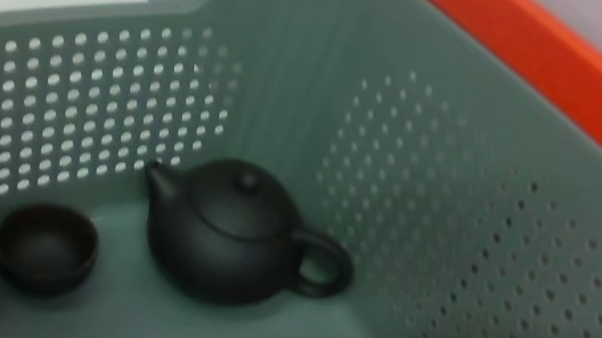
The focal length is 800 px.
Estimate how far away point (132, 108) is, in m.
0.386
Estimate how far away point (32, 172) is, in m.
0.383
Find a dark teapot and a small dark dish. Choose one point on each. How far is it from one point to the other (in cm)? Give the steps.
Dark teapot: at (230, 238), depth ~ 37.7 cm
Small dark dish: at (47, 242), depth ~ 38.6 cm
Offset in the image plane ~ 8.8 cm
Depth offset = 38.6 - 37.7 = 0.9 cm
Straight-line distance = sqrt(offset in the image plane**2 + depth offset**2) = sqrt(8.8**2 + 0.9**2) = 8.8 cm
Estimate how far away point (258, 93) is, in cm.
40.6
